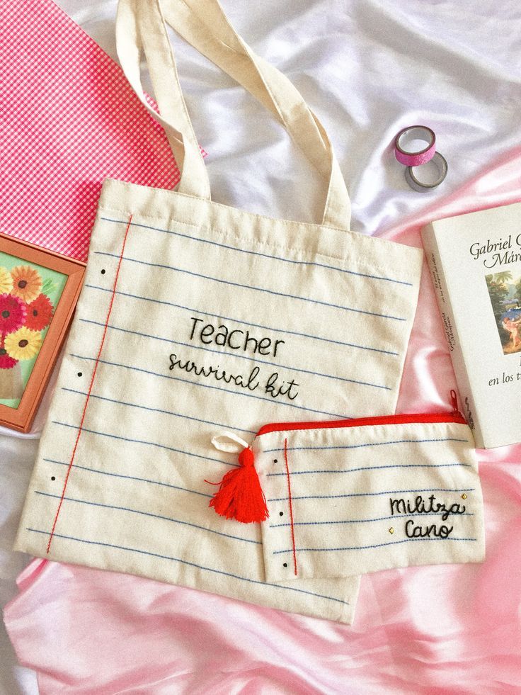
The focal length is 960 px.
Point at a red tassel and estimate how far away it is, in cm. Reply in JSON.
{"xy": [241, 493], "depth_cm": 94.3}
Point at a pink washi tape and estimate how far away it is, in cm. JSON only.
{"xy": [411, 145], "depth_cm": 102.6}
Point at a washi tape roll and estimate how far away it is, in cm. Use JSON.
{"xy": [422, 181], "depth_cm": 102.5}
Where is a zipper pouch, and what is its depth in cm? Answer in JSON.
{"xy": [359, 494], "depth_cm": 96.4}
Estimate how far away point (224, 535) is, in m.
0.964
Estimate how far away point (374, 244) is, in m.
0.978
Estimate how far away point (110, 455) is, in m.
0.967
